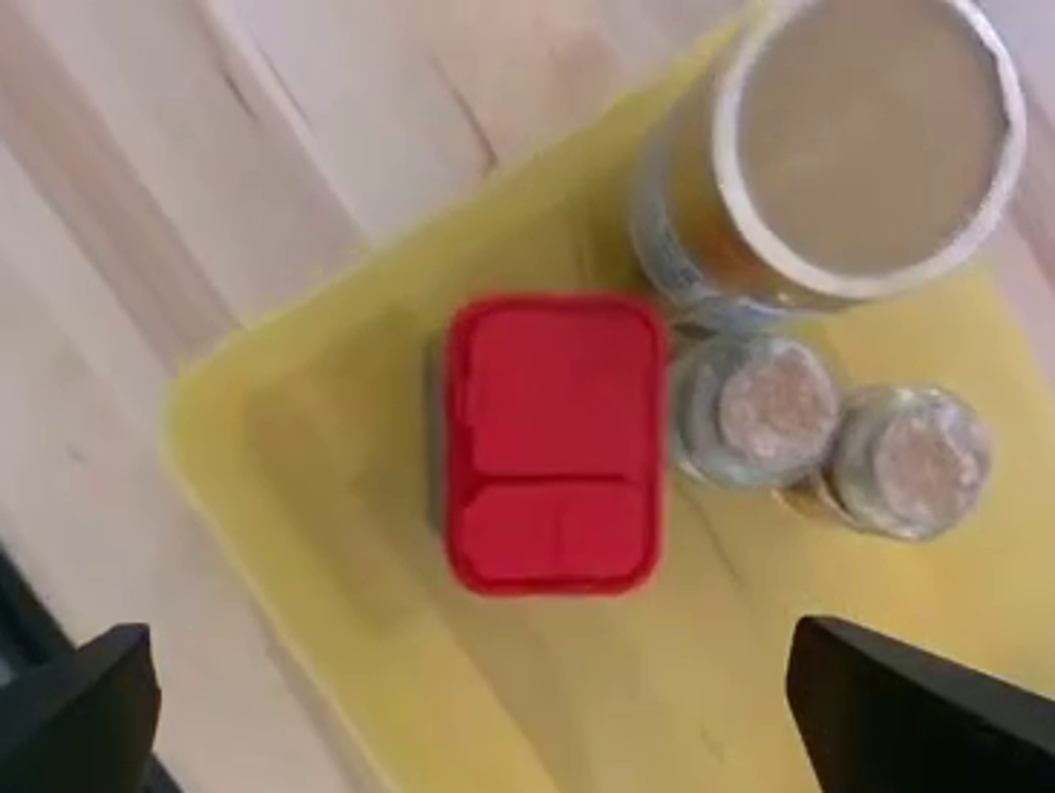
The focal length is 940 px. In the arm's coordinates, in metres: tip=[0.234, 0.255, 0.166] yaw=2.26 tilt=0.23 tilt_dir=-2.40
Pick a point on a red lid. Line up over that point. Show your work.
Red lid: pixel (552, 370)
Where the gripper would land: (464, 545)
Error right in the picture ≈ 0.018 m
Error up in the picture ≈ 0.038 m
Picture right, in the arm's axes = (cos(yaw), sin(yaw)) = (cos(2.26), sin(2.26)) = (-0.636, 0.772)
Picture up, in the arm's axes = (-sin(yaw), cos(yaw)) = (-0.772, -0.636)
Move = error right × picture right + error up × picture up = 0.018 × (-0.636, 0.772) + 0.038 × (-0.772, -0.636) = (-0.041, -0.010) m
New position = tip + move = (0.234, 0.255) + (-0.041, -0.010) = (0.193, 0.245) m
Length of the move = √((-0.041)² + (-0.010)²) = 0.042 m
Lined up already (within 0.02 m)? 0.042 ≥ 0.02, so no
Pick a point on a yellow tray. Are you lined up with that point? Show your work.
Yellow tray: pixel (572, 725)
Where the gripper would land: (464, 545)
Error right in the picture ≈ 0.037 m
Error up in the picture ≈ -0.070 m
Picture right, in the arm's axes = (cos(yaw), sin(yaw)) = (cos(2.26), sin(2.26)) = (-0.636, 0.772)
Picture up, in the arm's axes = (-sin(yaw), cos(yaw)) = (-0.772, -0.636)
Move = error right × picture right + error up × picture up = 0.037 × (-0.636, 0.772) + (-0.070) × (-0.772, -0.636) = (0.031, 0.073) m
New position = tip + move = (0.234, 0.255) + (0.031, 0.073) = (0.265, 0.328) m
Length of the move = √(0.031² + 0.073²) = 0.079 m
Lined up (within 0.02 m)? 0.079 ≥ 0.02, so no
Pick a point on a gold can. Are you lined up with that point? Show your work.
Gold can: pixel (828, 171)
Where the gripper would land: (464, 545)
Error right in the picture ≈ 0.065 m
Error up in the picture ≈ 0.072 m
Picture right, in the arm's axes = (cos(yaw), sin(yaw)) = (cos(2.26), sin(2.26)) = (-0.636, 0.772)
Picture up, in the arm's axes = (-sin(yaw), cos(yaw)) = (-0.772, -0.636)
Move = error right × picture right + error up × picture up = 0.065 × (-0.636, 0.772) + 0.072 × (-0.772, -0.636) = (-0.097, 0.004) m
New position = tip + move = (0.234, 0.255) + (-0.097, 0.004) = (0.137, 0.259) m
Length of the move = √((-0.097)² + 0.004²) = 0.097 m
Lined up (within 0.02 m)? 0.097 ≥ 0.02, so no
